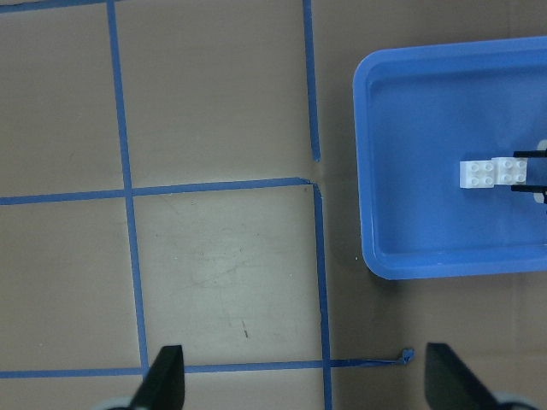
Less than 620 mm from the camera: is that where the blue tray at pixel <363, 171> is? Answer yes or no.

yes

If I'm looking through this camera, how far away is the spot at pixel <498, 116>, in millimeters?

477 mm

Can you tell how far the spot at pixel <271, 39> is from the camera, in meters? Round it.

0.49 m

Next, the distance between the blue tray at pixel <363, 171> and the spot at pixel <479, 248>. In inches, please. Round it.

7 in

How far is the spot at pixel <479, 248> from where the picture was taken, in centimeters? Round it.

49 cm

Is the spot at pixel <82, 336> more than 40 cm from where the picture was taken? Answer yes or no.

yes

